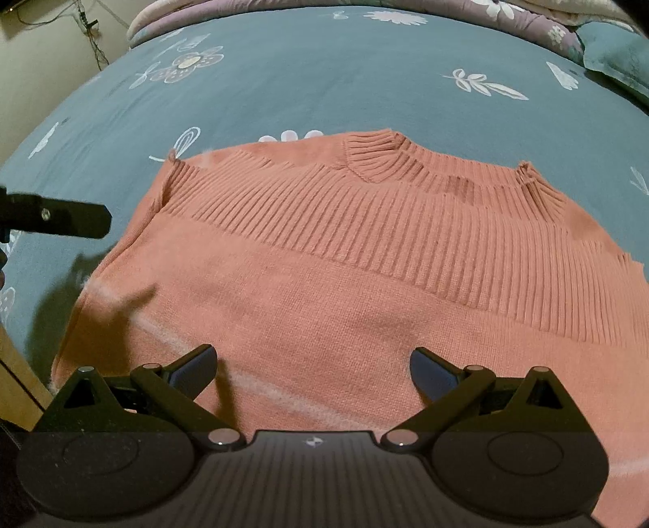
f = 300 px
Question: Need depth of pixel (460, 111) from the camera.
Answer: 27.5 centimetres

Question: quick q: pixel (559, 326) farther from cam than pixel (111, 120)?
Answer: no

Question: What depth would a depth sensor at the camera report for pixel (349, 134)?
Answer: 24.9 centimetres

